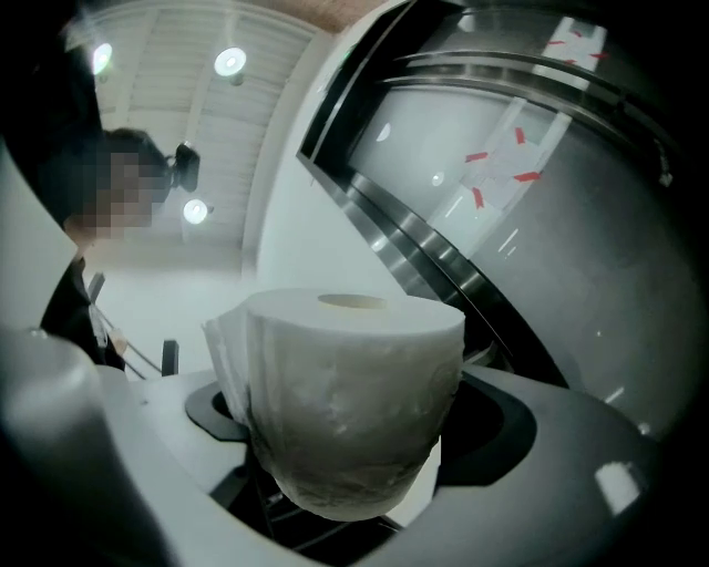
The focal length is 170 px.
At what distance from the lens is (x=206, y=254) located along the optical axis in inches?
144.21

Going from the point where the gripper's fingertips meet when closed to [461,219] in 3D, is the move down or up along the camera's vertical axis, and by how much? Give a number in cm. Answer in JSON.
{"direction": "up", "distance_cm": 30.1}

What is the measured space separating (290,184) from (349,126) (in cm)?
113.9

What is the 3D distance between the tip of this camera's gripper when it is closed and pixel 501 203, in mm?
712

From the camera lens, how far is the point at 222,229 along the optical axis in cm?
385.5

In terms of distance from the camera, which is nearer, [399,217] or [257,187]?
[399,217]

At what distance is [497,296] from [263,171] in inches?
175.98

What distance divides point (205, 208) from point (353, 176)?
408.9 cm

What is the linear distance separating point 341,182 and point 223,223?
4.563 m

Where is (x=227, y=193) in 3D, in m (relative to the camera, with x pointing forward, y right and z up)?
(3.340, -3.227, 2.276)

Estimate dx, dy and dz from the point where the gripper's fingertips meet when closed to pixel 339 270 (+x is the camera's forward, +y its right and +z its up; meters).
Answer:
(0.795, -0.076, 0.118)

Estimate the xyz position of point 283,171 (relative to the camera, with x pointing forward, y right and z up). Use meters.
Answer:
(2.412, -1.222, 1.906)

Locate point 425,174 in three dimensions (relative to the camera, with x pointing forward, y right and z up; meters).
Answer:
(0.683, 0.341, 0.519)

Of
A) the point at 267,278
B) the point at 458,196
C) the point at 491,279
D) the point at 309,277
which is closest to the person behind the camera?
the point at 491,279

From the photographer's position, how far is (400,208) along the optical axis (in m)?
0.798

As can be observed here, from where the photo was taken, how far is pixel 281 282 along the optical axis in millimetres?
1852

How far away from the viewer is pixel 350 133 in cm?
110.0

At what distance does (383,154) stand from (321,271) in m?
0.857

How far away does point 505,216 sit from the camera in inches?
17.33

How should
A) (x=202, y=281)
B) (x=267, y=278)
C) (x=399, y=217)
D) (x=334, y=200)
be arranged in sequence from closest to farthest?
1. (x=399, y=217)
2. (x=334, y=200)
3. (x=267, y=278)
4. (x=202, y=281)

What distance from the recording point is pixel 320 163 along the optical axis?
4.008ft

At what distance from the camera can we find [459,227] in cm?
57.9

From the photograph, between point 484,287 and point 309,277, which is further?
point 309,277

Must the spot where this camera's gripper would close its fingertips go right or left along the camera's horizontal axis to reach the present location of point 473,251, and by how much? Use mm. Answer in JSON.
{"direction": "right", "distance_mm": 448}

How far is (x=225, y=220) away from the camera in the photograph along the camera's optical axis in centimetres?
374.4

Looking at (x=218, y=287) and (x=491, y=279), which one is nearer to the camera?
(x=491, y=279)

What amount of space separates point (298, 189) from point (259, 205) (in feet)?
9.099
